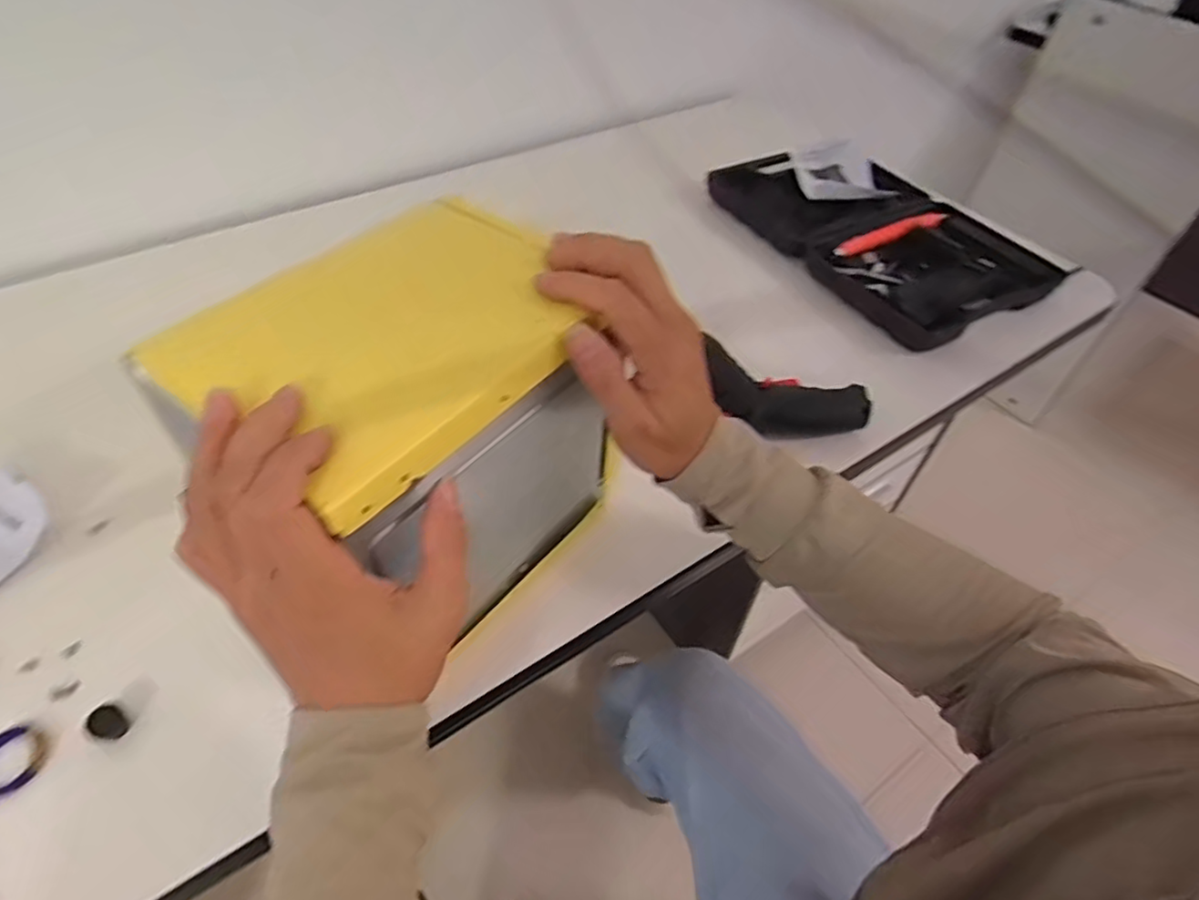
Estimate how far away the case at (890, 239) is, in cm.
72.3
